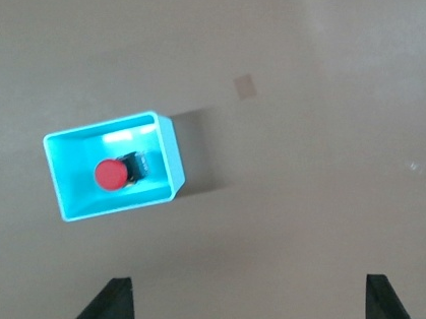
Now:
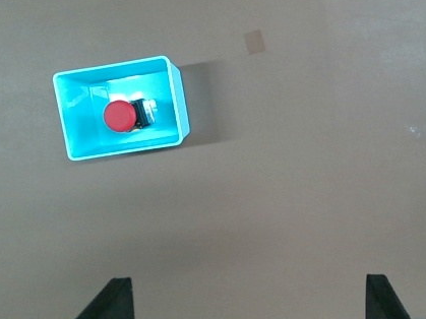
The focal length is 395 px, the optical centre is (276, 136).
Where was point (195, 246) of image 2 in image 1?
[198, 296]
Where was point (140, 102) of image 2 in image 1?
[132, 156]
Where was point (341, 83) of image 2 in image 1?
[336, 123]
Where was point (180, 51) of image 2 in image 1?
[171, 100]
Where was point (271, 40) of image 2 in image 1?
[262, 83]
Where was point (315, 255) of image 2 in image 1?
[321, 301]
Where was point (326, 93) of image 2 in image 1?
[322, 135]
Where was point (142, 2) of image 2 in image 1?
[130, 54]
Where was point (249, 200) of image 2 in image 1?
[249, 247]
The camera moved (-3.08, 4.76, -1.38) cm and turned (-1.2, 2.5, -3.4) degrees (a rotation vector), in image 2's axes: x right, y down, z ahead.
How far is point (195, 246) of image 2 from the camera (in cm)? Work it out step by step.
Same point in image 1: (198, 296)
Lens distortion: small
Without the rotation = (198, 296) rotated by (1.2, -2.5, 3.4) degrees = (171, 283)
Disparity in y = 283 - 246 = 37 px
Pixels from centre = 283 - 136 = 147 px
Depth = (focal length * move down - pixels from centre * move ahead) / disparity = (395 * 4.76 - 147 * (-1.38)) / 37 = (1880.2 - (-202.86)) / 37 = 2083.06 / 37 = 56.3 cm
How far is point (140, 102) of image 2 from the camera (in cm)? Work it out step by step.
Same point in image 1: (132, 156)
Lens distortion: small
Without the rotation = (132, 156) rotated by (1.2, -2.5, 3.4) degrees = (112, 139)
Disparity in y = 139 - 102 = 37 px
Pixels from centre = 139 - 136 = 3 px
Depth = (focal length * move down - pixels from centre * move ahead) / disparity = (395 * 4.76 - 3 * (-1.38)) / 37 = (1880.2 - (-4.14)) / 37 = 1884.34 / 37 = 50.9 cm
